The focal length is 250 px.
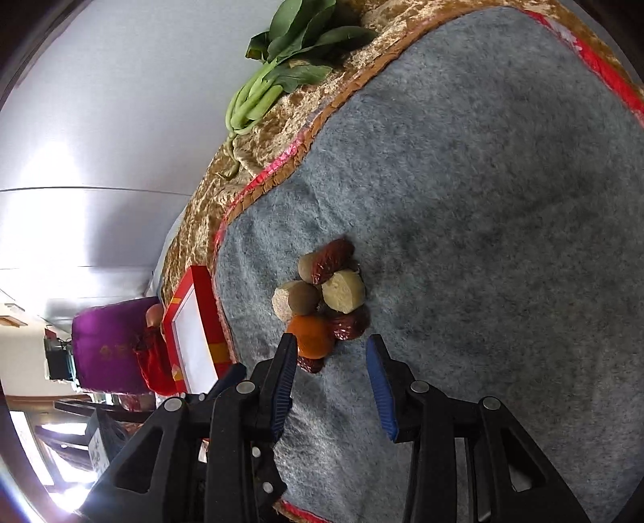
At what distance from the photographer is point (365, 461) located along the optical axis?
0.140 metres

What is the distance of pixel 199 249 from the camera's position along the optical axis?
324 millimetres

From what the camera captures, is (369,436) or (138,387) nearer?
(369,436)

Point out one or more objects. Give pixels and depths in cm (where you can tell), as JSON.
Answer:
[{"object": "date", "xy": [348, 326], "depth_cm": 15.3}, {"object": "purple bag", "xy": [113, 350]}]

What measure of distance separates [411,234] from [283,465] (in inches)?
10.34

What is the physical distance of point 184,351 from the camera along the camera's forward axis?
0.427 metres

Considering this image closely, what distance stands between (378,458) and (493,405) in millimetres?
106

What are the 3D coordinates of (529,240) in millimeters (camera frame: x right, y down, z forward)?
(93, -17, 85)

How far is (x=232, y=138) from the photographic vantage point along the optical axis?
261 mm

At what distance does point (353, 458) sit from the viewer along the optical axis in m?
0.150

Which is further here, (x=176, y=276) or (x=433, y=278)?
(x=176, y=276)

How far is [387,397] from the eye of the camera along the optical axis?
79mm

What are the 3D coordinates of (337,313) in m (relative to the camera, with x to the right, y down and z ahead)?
(0.006, 0.025, 0.167)

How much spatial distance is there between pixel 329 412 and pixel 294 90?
275 millimetres

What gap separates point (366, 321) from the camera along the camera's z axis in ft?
0.504

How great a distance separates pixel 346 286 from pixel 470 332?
0.076 metres

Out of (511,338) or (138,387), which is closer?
(511,338)

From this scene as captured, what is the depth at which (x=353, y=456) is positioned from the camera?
5.95 inches
